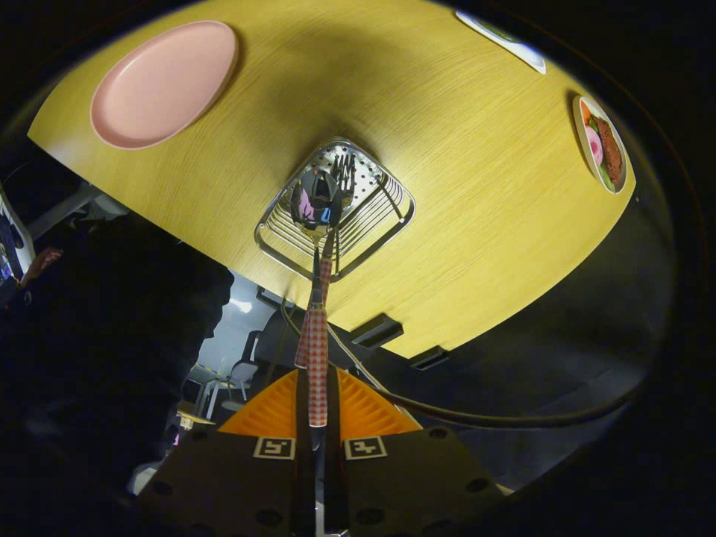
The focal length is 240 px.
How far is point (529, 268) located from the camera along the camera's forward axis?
30.2 cm

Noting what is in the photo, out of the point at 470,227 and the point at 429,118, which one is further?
the point at 470,227

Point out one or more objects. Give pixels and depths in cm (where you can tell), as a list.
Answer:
- white dish (505, 42)
- fork (346, 171): 20.8 cm
- dark cable (472, 418)
- wire cutlery holder (362, 217)
- pink plate (162, 81)
- wooden table (472, 186): 22.7 cm

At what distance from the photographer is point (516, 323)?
2.407 feet

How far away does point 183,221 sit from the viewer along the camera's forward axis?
23.9cm

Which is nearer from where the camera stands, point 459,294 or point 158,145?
point 158,145

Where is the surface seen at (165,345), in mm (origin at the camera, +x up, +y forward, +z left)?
(-132, 263, 280)

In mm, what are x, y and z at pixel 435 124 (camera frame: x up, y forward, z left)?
(155, 184, -80)

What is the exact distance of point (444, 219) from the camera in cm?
25.8

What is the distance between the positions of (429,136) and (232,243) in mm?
260

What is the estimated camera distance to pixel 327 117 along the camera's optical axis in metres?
0.182

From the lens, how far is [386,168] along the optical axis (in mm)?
209

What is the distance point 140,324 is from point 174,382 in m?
0.114

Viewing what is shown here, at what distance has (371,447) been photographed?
59mm

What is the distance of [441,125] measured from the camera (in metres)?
0.185

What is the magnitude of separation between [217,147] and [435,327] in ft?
1.417

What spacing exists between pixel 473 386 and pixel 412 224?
0.727 metres

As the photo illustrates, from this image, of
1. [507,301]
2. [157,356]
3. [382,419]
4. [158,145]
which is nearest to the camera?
[382,419]
